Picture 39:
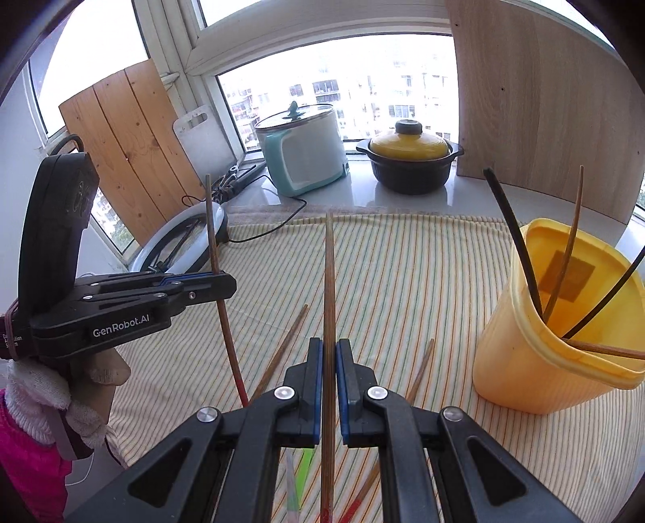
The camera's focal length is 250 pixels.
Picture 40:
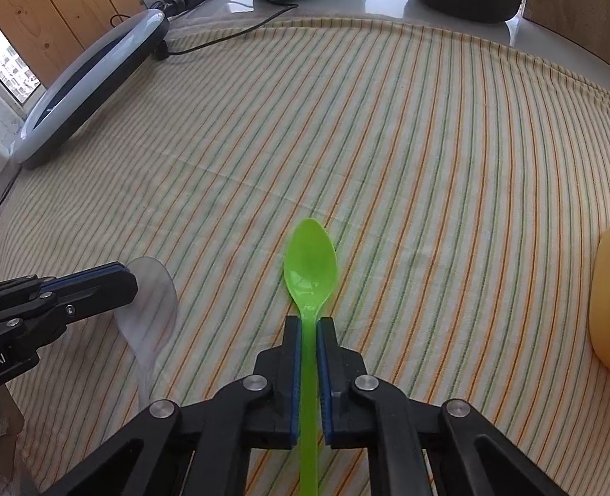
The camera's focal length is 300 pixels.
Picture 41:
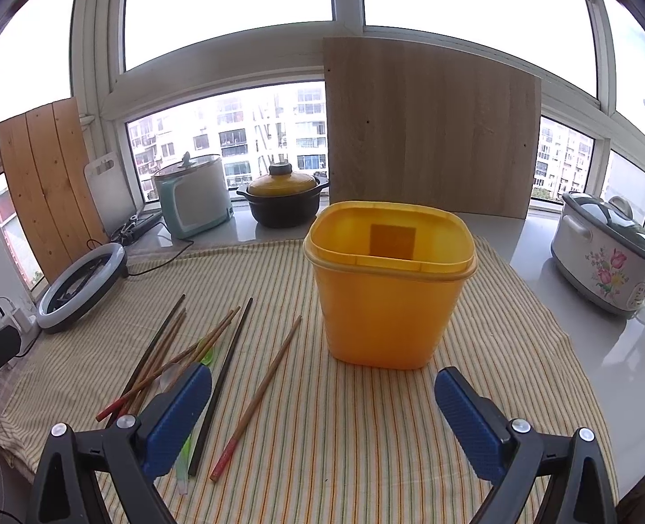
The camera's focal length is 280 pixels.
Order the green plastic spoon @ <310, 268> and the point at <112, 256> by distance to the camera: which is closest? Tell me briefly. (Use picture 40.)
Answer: The green plastic spoon @ <310, 268> is in front.
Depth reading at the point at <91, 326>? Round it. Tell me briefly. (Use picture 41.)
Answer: Depth: 13 inches.
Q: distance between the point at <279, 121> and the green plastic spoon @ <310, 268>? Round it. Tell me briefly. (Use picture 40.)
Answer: It's about 4 inches.
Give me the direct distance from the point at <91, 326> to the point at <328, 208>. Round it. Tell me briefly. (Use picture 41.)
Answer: Approximately 17 inches.
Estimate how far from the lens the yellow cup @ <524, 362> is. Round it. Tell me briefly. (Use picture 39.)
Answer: About 4 inches from the camera.
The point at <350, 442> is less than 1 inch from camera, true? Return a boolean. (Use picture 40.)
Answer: False
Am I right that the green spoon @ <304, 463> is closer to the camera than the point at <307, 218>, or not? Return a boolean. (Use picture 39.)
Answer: True
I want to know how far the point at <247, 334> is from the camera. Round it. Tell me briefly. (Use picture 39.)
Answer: I'd estimate 11 inches.
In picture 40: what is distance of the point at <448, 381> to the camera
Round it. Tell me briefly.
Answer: About 4 inches.
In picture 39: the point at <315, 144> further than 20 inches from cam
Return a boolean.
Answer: False
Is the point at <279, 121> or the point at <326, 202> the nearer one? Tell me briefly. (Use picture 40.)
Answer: The nearer one is the point at <326, 202>.
